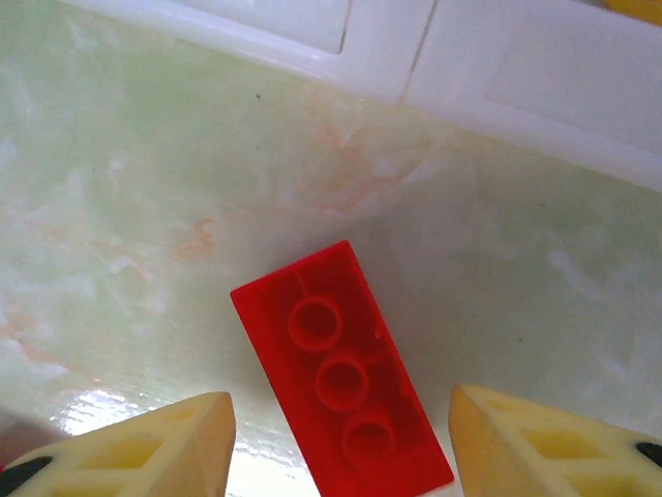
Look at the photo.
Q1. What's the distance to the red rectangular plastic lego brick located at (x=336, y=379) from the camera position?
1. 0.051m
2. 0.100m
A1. 2. 0.100m

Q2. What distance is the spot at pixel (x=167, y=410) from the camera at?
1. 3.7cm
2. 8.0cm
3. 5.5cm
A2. 2. 8.0cm

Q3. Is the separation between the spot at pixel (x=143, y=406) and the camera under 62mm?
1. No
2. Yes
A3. 1. No

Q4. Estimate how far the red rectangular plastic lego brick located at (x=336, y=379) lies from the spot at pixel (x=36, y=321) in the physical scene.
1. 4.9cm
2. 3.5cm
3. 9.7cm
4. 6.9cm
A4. 3. 9.7cm

